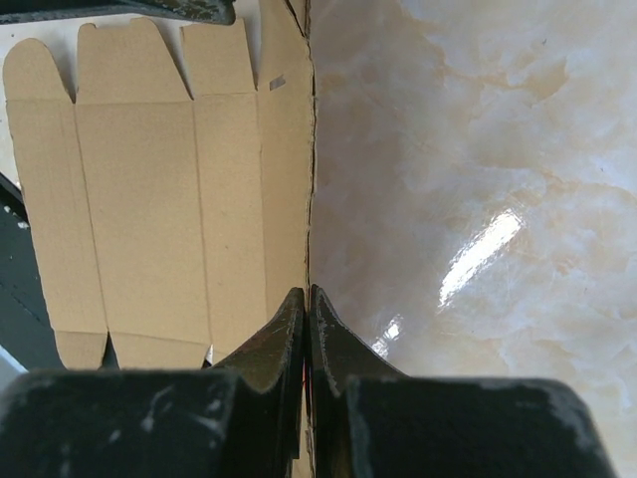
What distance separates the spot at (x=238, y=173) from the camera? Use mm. 248mm
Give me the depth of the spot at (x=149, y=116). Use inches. 9.9in
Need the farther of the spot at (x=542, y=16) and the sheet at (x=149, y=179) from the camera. the sheet at (x=149, y=179)
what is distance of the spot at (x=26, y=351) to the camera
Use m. 0.335m
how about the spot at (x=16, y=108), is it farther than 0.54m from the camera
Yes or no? no
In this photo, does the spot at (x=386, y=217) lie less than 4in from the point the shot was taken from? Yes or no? no
